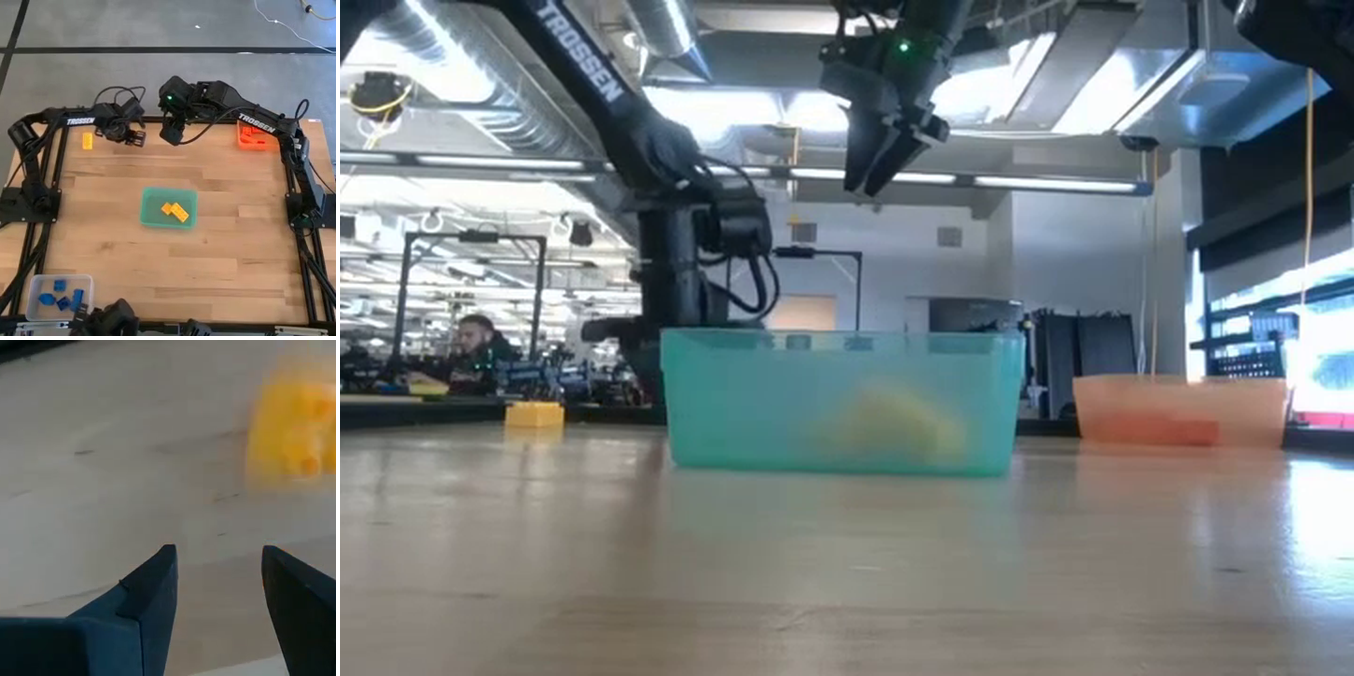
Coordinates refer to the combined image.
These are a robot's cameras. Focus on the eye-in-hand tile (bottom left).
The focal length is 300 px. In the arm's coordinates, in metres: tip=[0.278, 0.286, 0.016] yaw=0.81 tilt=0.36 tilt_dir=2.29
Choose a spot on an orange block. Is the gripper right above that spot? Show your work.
Orange block: pixel (318, 429)
Where the gripper would land: (214, 558)
Gap right in the image: about 0.040 m
Gap up in the image: about 0.051 m
Image right, in the arm's axes = (cos(yaw), sin(yaw)) = (cos(0.81), sin(0.81)) = (0.689, 0.724)
Image up, in the arm's axes = (-sin(yaw), cos(yaw)) = (-0.724, 0.689)
Move = gap right * image right + gap up * image up = 0.040 * (0.689, 0.724) + 0.051 * (-0.724, 0.689) = (-0.009, 0.064) m
Target = tip + move = (0.278, 0.286) + (-0.009, 0.064) = (0.269, 0.350) m
Distance to move = sqrt((-0.009)^2 + 0.064^2) = 0.065 m
Lined up (within 0.02 m)? 0.065 >= 0.02, so no
